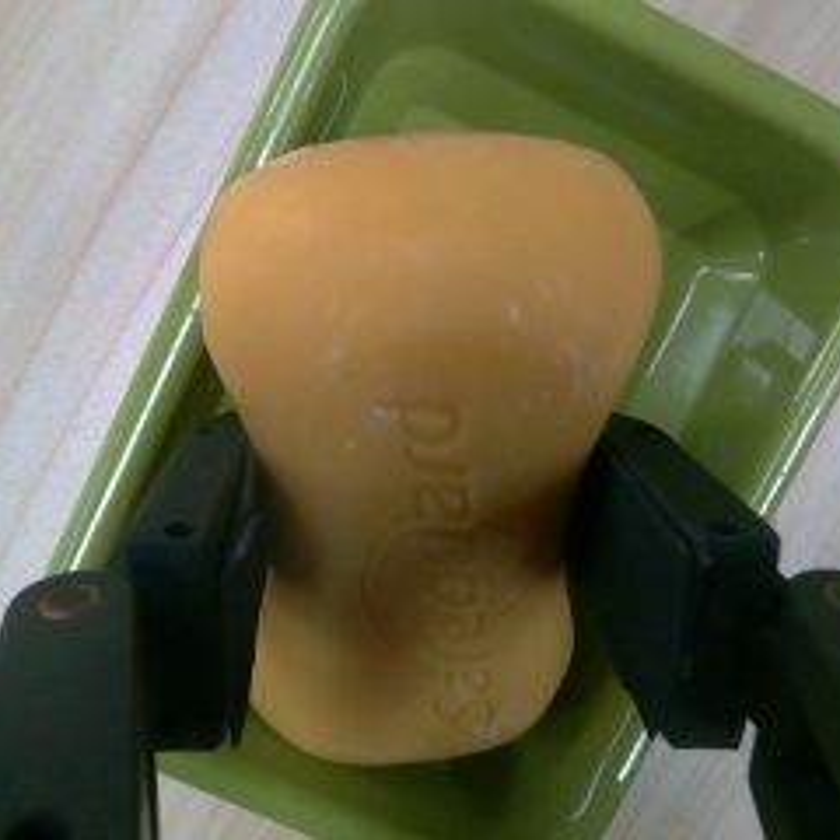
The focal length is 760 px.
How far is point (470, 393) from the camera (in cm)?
7.5
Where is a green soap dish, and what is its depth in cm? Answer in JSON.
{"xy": [764, 180], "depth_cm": 11.7}
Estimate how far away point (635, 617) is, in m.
0.081
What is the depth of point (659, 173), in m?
0.128
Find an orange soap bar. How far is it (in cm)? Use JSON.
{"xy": [432, 264], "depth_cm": 7.2}
